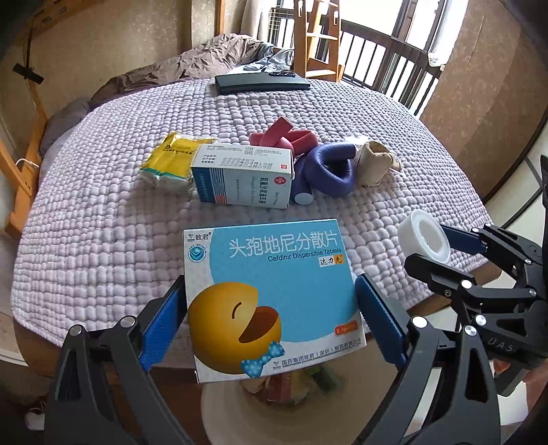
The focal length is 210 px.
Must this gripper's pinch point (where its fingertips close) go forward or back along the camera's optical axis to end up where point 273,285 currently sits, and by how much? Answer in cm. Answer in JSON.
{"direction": "back", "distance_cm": 3.4}

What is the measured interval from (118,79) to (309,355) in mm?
1881

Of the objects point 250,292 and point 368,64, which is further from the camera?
point 368,64

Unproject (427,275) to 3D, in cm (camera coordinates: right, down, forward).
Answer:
(10.0, 3.3, 10.5)

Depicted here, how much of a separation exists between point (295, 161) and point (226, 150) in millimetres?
67

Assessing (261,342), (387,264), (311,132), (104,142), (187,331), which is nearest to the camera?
(261,342)

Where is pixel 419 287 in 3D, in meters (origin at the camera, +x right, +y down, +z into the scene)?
(0.129, 0.056, 0.146)

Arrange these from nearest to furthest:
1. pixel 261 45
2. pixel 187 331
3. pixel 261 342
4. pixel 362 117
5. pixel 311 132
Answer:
pixel 261 342 → pixel 187 331 → pixel 311 132 → pixel 362 117 → pixel 261 45

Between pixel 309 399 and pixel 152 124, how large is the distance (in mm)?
531

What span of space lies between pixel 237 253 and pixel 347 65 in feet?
7.666

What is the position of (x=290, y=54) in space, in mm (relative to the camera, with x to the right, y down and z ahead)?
(148, -1349, 1288)

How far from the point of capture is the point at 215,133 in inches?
8.59

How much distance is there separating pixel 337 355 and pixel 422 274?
0.255ft

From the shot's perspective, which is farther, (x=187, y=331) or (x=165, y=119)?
(x=165, y=119)

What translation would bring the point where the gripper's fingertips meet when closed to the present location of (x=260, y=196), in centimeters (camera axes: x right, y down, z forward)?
(-0.8, -5.5, 2.7)

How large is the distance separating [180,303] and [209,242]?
0.035 metres

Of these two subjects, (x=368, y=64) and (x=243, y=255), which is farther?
(x=368, y=64)

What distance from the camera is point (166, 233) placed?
0.149 m

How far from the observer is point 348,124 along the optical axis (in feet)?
0.871

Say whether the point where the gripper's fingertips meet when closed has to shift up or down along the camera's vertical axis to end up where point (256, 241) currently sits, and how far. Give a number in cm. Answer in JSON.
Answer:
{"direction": "up", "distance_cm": 2.6}

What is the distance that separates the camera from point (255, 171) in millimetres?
136

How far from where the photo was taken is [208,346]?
0.079 meters

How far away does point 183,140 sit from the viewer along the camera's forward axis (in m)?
0.183

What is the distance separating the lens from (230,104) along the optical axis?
255mm

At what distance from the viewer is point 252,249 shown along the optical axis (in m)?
0.103

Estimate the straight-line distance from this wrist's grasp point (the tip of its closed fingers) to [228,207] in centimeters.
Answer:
7.0

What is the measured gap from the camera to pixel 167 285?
129 mm
